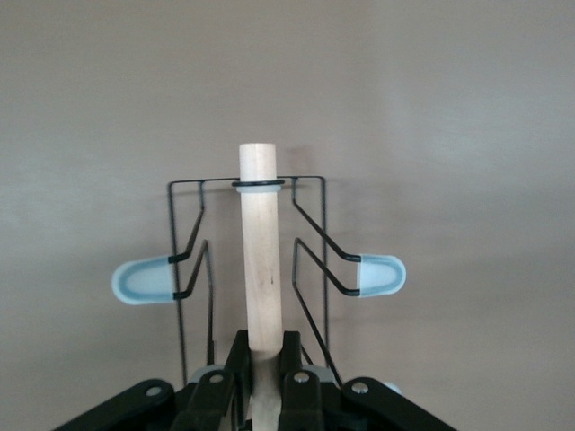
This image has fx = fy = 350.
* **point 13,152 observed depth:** 0.343 m
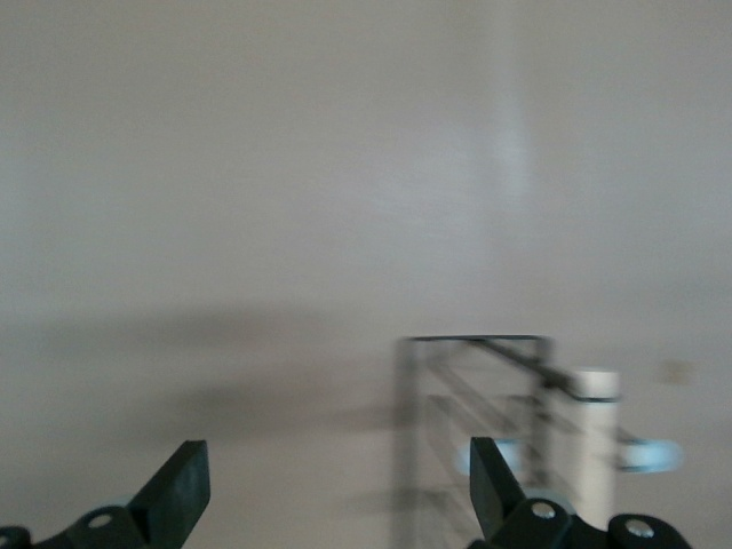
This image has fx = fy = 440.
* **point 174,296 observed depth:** 0.371 m
